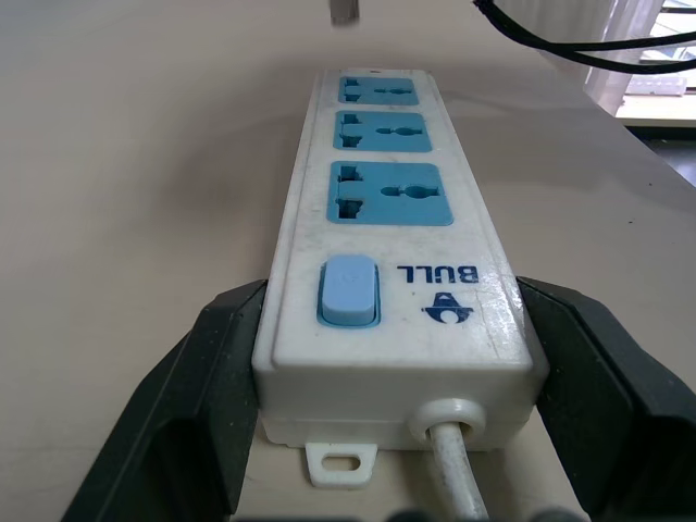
nearer item, the surface at (381, 278) vs the surface at (633, 201) = The surface at (381, 278).
deeper of the surface at (219, 370) and the surface at (315, 159) = The surface at (315, 159).
range the surface at (381, 278) to the surface at (219, 370) = 4.2 cm.
the surface at (247, 380) depth (from camera) = 7.9 cm.
